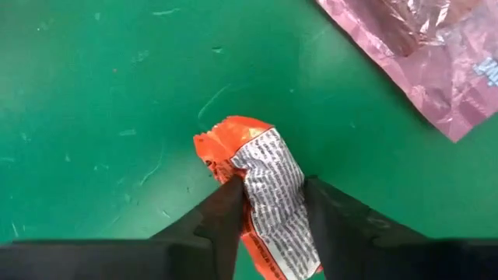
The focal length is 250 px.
<question>Does the pink packet at (420, 54) sit on the left-hand side of the gripper in this picture?</question>
<answer>Nope</answer>
<question>sideways move needed to align with the orange-and-white packet at (264, 187), in cm?</question>
<answer>Should be 0.5 cm to the left.</answer>
<question>distance from camera to the orange-and-white packet at (264, 187), in cm?</question>
<answer>Somewhere near 9.4 cm.</answer>
